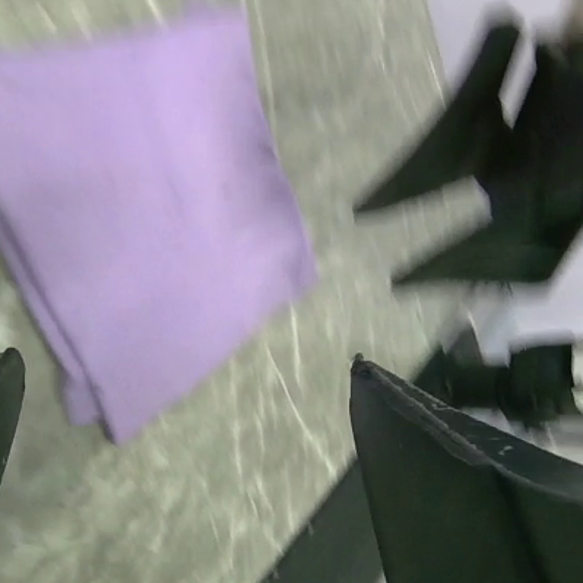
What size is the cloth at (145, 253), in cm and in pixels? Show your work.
Real size ≈ 22.7 cm
Edges: (87, 43), (185, 393)
Size in the image = √((185 − 87)² + (393 − 43)²) = 363 px
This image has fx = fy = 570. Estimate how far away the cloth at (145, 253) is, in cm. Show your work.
Distance from the camera = focal length × real size ÷ size in the image = 570 × 22.7 ÷ 363 = 35.6 cm
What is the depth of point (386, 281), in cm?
60.3
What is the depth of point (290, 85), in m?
0.505
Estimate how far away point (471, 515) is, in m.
0.080
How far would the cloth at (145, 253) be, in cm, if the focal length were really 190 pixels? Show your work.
Distance from the camera = focal length × real size ÷ size in the image = 190 × 22.7 ÷ 363 = 11.9 cm
